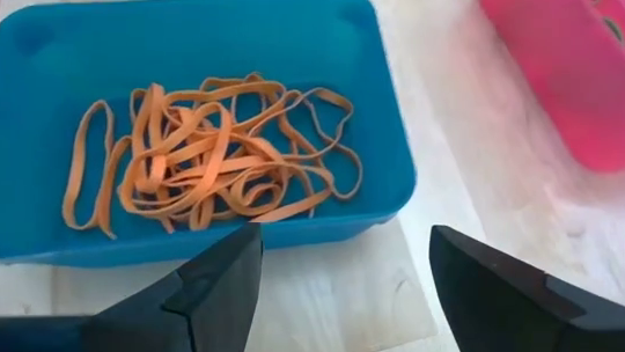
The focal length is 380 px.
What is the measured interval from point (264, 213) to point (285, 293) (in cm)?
4.4

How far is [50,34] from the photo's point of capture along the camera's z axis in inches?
7.64

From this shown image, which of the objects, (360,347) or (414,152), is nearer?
(360,347)

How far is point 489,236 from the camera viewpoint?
21.4cm

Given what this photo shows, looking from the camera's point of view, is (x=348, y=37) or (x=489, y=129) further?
(x=489, y=129)

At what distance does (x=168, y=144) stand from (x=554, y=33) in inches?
9.10

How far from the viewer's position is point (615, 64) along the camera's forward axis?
18.8 centimetres

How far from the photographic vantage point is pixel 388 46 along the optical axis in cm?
26.7

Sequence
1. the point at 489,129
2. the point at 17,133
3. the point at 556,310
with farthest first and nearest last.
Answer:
the point at 489,129
the point at 17,133
the point at 556,310

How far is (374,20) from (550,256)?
16.3 centimetres

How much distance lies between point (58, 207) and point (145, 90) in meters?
0.084

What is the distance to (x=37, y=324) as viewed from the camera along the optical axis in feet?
0.114

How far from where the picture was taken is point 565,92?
0.741 feet

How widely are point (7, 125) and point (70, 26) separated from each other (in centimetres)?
6.0

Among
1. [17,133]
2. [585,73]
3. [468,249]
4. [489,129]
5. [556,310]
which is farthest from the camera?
[489,129]

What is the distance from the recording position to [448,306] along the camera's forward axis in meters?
0.091

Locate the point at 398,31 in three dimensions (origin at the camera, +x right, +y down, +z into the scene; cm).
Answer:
(6.3, -10.5, 27.2)

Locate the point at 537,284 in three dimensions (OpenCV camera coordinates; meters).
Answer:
(0.043, 0.020, 0.071)

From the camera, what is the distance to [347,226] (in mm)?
165

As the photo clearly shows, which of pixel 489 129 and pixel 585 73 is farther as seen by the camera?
pixel 489 129

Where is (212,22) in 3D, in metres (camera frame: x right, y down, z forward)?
(-0.055, -0.083, 0.204)

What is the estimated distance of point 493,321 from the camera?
7.4 cm
